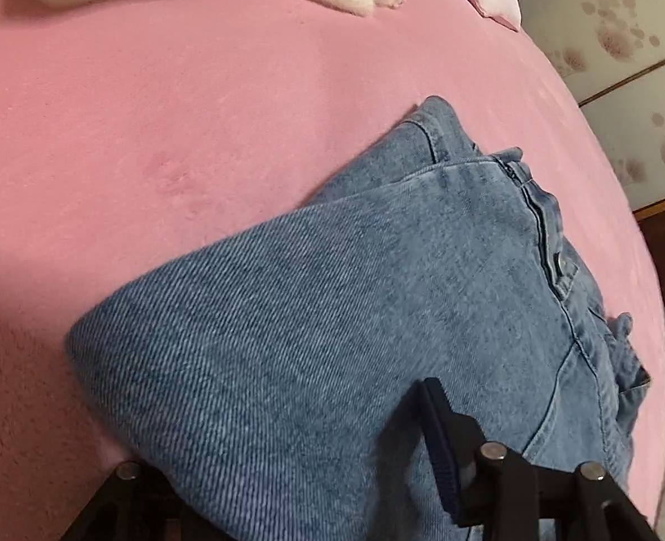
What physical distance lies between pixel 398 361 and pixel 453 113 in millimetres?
177

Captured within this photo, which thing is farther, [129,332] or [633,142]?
[633,142]

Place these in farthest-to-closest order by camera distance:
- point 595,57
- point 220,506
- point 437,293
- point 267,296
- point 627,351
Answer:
point 595,57 → point 627,351 → point 437,293 → point 267,296 → point 220,506

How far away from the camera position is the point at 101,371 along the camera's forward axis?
6.6 cm

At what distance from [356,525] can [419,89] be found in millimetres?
248

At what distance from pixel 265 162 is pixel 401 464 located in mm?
121

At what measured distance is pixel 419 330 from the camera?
124 millimetres

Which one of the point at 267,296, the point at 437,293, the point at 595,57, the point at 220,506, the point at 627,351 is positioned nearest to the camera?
the point at 220,506

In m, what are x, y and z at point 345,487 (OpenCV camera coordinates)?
(0.003, 0.062, 0.084)

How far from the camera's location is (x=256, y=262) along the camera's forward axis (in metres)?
0.099

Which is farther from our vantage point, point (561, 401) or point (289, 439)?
point (561, 401)

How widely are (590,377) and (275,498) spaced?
0.855ft

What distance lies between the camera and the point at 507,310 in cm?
16.2

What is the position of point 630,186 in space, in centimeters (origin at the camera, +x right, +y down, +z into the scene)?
(186.9, -59.5, 151.7)

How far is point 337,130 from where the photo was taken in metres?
0.155

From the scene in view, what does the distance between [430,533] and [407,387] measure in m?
0.057

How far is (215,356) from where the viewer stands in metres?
0.080

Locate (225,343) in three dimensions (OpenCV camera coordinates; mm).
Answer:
(-28, 18, 84)

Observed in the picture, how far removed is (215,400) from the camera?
0.242ft

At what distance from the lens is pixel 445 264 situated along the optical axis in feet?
0.473

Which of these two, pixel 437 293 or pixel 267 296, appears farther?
pixel 437 293

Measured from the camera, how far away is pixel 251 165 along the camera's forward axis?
0.411 feet
